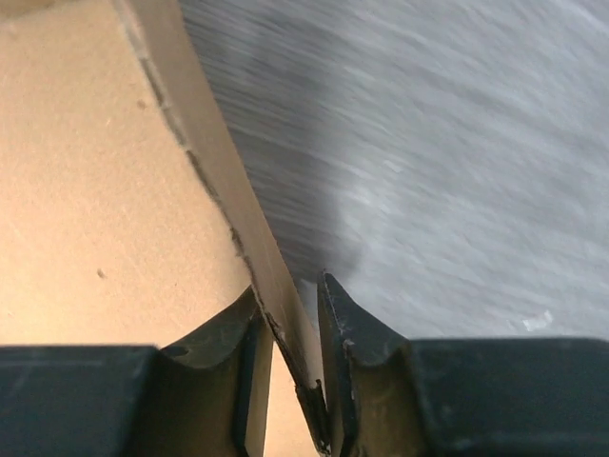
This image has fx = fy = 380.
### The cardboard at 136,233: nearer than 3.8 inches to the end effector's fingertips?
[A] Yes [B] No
A

